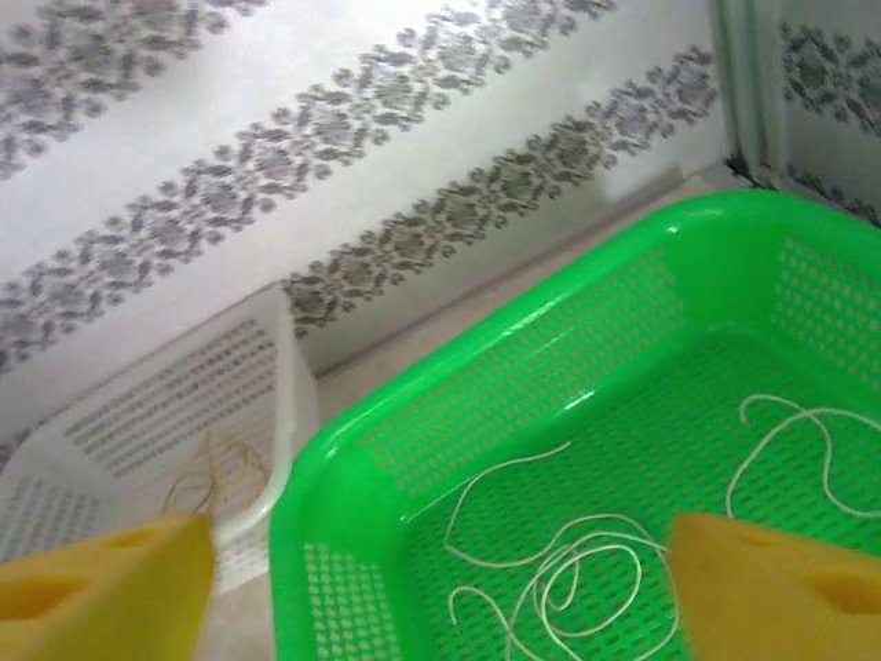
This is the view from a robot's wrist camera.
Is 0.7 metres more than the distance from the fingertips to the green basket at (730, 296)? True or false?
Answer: true
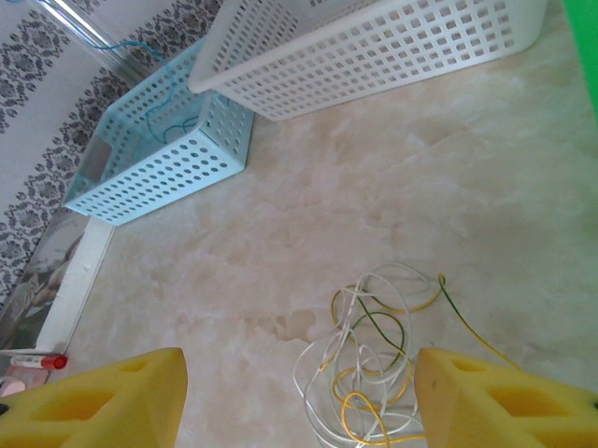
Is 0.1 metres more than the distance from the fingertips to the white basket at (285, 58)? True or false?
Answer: false
